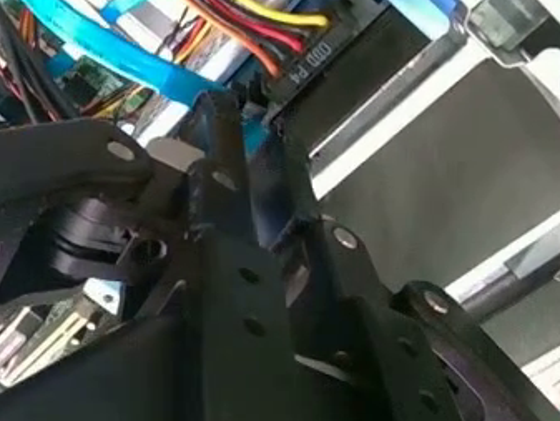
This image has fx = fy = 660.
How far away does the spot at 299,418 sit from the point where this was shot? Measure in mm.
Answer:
73 millimetres.
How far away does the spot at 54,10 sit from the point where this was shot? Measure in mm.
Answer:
151 millimetres.
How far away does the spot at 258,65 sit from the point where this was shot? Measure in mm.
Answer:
158 millimetres.
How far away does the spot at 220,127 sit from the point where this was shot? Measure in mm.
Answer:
133 millimetres.
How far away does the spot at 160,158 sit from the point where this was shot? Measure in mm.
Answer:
119 millimetres.
